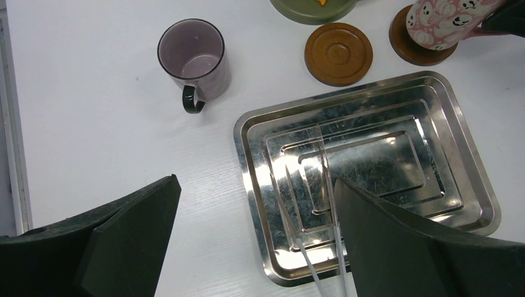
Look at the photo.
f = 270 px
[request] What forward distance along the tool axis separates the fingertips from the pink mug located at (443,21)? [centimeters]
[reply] 27.7 cm more.
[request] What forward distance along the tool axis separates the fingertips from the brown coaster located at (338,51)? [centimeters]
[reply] 31.9 cm more.
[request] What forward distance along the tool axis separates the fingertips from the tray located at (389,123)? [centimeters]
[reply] 21.6 cm more.
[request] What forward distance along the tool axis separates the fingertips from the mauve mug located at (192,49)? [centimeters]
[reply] 29.0 cm more.
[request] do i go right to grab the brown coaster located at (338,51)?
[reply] yes
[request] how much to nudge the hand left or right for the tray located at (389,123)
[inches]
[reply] Roughly 7.6 in right.
